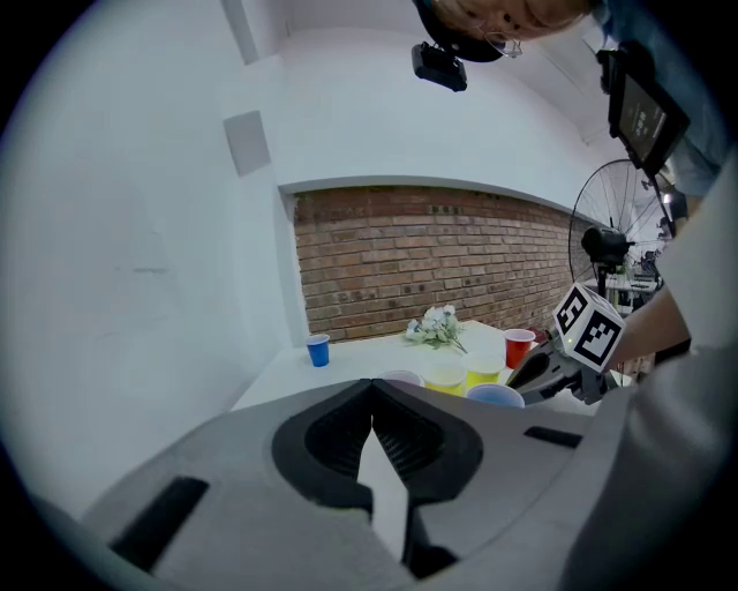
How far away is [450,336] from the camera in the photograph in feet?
1.661

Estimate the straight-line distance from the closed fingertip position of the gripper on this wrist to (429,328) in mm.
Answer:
472

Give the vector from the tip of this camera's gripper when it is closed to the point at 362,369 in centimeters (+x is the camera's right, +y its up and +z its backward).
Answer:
(-2.5, -14.2, -32.0)

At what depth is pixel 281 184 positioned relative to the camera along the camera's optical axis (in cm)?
60.1

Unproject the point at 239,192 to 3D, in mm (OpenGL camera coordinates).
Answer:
(-511, 405, -530)

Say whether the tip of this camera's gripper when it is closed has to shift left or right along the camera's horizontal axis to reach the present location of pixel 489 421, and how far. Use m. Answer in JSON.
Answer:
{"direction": "right", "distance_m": 0.041}

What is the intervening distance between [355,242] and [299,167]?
418 mm

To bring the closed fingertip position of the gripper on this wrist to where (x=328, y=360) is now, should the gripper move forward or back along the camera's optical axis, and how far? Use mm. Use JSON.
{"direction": "forward", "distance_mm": 371}

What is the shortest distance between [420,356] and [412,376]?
0.752ft

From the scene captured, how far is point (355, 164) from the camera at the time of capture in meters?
0.631

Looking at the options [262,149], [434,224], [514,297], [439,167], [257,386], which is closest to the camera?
[257,386]

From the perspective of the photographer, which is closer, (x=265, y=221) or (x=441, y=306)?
(x=265, y=221)

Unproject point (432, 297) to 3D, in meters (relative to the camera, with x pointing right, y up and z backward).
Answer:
(0.338, -0.012, -0.889)

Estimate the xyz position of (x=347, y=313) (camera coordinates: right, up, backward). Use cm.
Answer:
(-10.5, -8.9, -83.3)

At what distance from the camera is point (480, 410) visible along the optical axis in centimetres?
6.2

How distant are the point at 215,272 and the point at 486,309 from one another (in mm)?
1294

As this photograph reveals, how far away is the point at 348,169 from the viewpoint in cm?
63.0

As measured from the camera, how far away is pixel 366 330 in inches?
33.52

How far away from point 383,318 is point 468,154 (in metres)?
0.982

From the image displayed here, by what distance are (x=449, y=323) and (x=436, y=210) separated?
25.52 inches

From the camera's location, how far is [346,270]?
32.20 inches

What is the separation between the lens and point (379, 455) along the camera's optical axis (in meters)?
0.186

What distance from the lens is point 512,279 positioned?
0.965 metres

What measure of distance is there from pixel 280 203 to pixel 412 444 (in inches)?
33.02

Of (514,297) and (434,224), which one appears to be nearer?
(434,224)

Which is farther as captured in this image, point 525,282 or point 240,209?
point 525,282

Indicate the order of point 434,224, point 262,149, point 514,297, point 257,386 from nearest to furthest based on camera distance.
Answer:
point 257,386 → point 262,149 → point 434,224 → point 514,297
